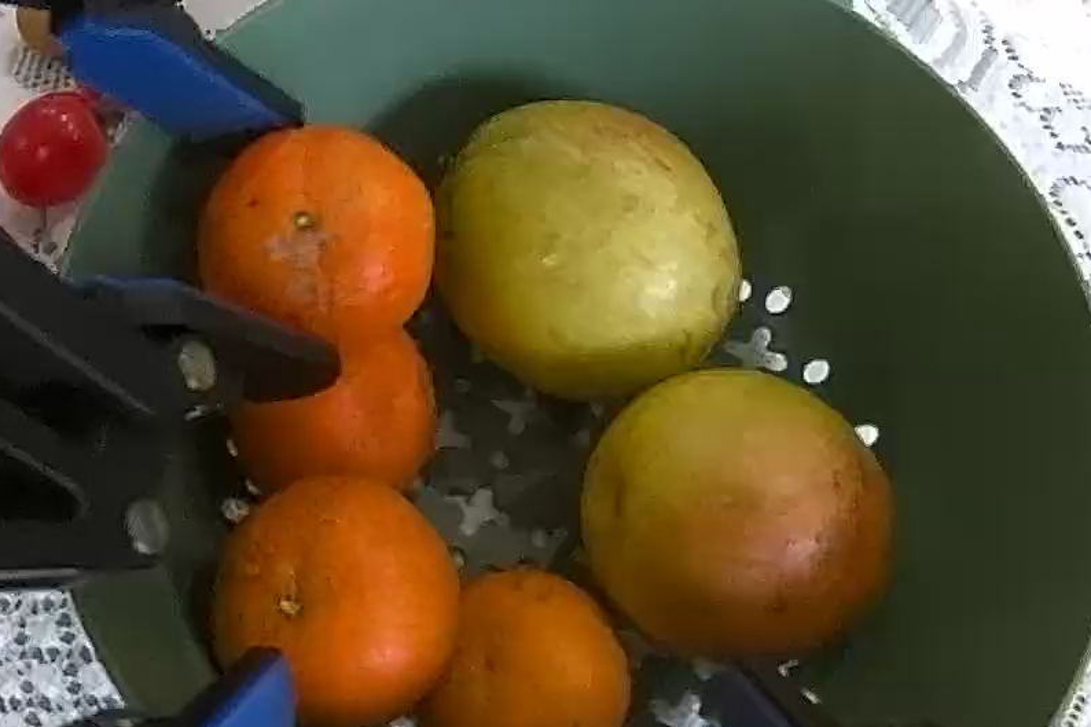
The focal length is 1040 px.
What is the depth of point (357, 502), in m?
0.186
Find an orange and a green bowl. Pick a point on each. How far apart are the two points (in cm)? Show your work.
Orange: pixel (335, 575), depth ≈ 17.6 cm
Green bowl: pixel (939, 296), depth ≈ 21.2 cm
Offset in the image plane ≈ 13.6 cm
Depth offset = 21.2 − 17.6 = 3.6 cm
Distance = √(offset in the image plane² + depth offset²) = √(13.6² + 3.6²) = 14.1 cm
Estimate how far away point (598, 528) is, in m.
0.203
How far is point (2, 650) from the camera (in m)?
0.218
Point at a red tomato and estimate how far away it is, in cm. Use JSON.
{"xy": [54, 147], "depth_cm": 23.8}
